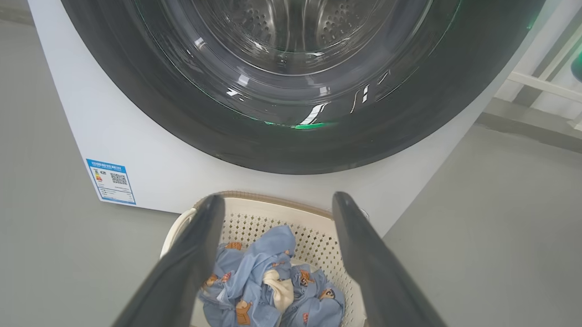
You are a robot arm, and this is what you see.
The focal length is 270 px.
depth of point (437, 299):
53.7 centimetres
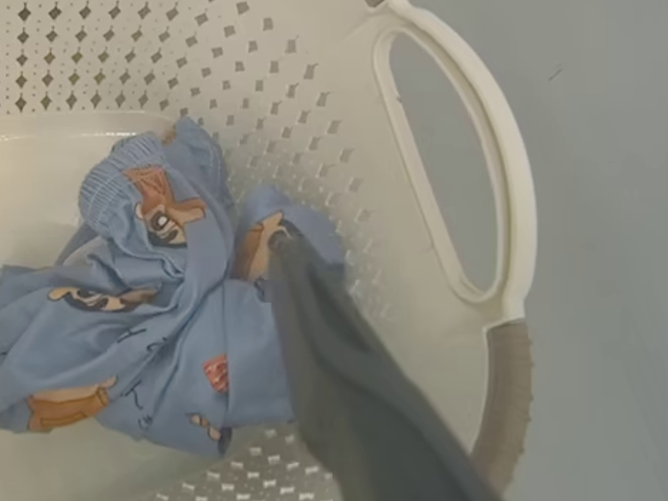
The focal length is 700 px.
depth of point (187, 454):
29.5 centimetres
